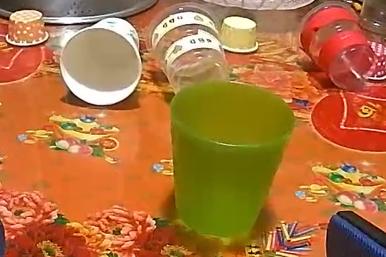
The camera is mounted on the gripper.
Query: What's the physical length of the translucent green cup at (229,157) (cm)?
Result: 10.2 cm.
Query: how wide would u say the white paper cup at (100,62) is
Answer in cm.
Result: 7.3 cm.
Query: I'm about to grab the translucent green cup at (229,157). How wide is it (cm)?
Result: 6.3 cm.
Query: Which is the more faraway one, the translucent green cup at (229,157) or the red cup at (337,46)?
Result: The red cup.
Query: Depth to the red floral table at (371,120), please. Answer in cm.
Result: 46.5 cm.
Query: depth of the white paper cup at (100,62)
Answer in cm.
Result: 43.9 cm.
